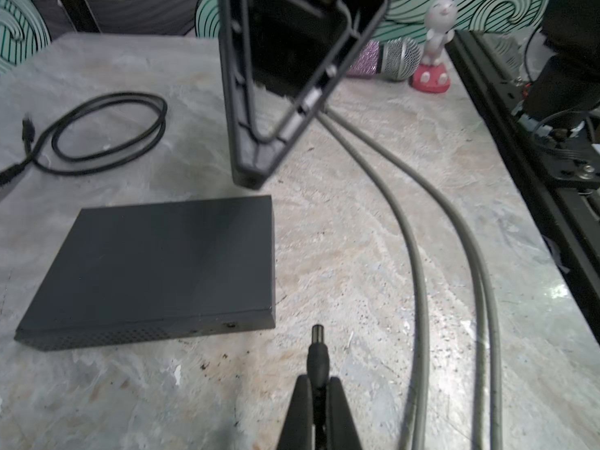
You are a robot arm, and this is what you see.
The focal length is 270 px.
Input: Taking depth into account, what's the distance between point <74, 77> and point <6, 119>?
Output: 11.0 cm.
Input: Taking depth into account, what's the distance between point <381, 271> and point <63, 438>?
Output: 22.7 cm.
Input: Taking depth into account, what's the distance between point <285, 231> and point <458, 30>?
Output: 54.8 cm.
Input: Estimate the camera's range to point <6, 134>.
Output: 36.0 cm.
Input: How far back from the lens is point <6, 119>?
Output: 38.0 cm.
Input: Give the depth of point <74, 77> relative to the camera.
Output: 44.4 cm.
